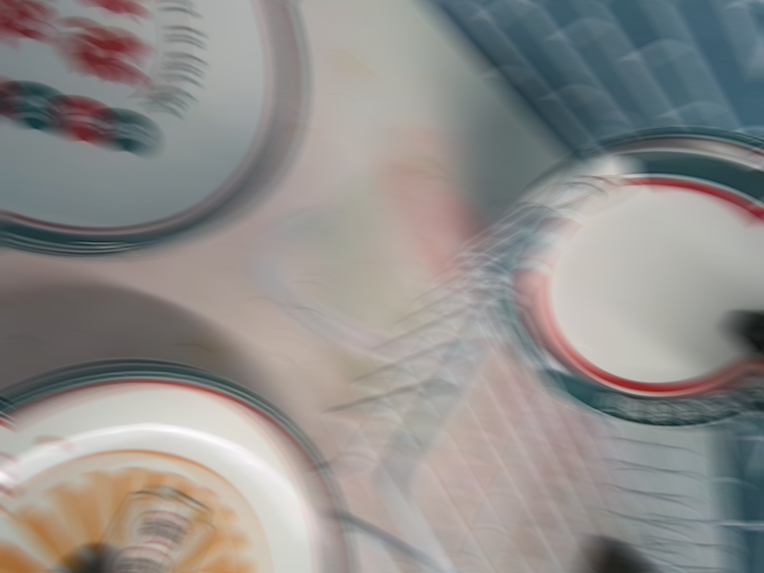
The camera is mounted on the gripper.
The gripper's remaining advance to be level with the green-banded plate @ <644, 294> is 0.235m.
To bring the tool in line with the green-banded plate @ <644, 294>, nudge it right.
